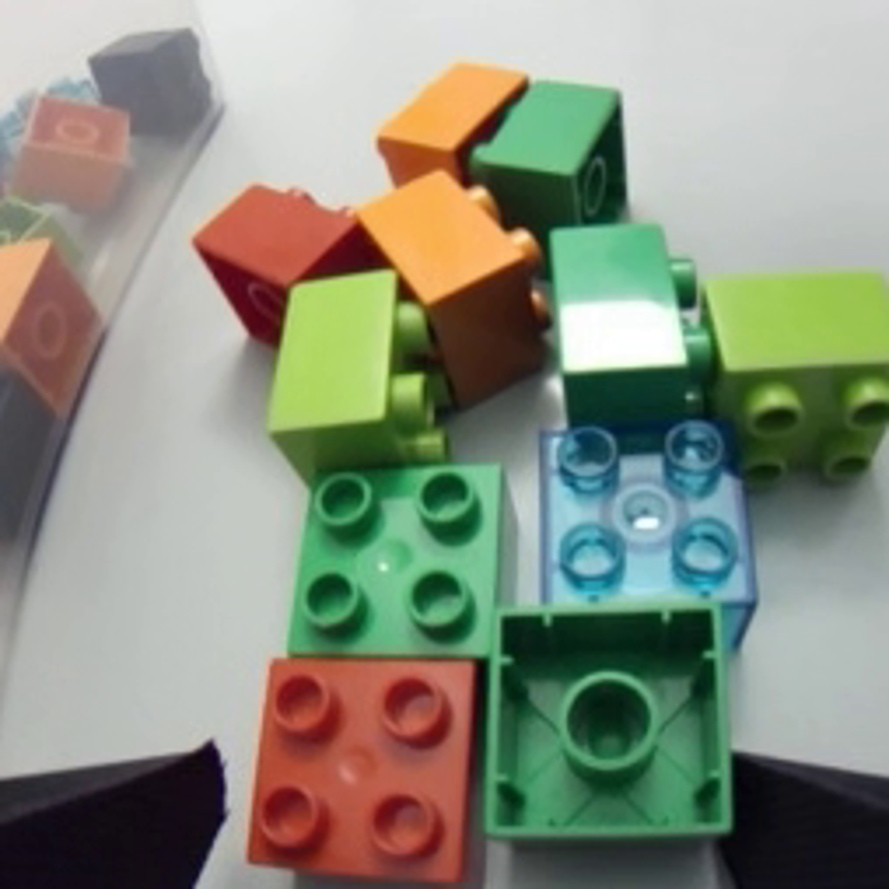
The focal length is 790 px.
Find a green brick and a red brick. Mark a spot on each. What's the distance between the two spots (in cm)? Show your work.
Green brick: at (607, 722), depth ≈ 10.6 cm
Red brick: at (369, 761), depth ≈ 10.6 cm
Offset in the image plane ≈ 3.3 cm
Depth offset = 10.6 − 10.6 = 0.0 cm
Distance = √(offset in the image plane² + depth offset²) = √(3.3² + 0.0²) = 3.3 cm
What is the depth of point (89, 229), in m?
0.16
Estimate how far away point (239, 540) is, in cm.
14.8
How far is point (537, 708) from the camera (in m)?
0.11
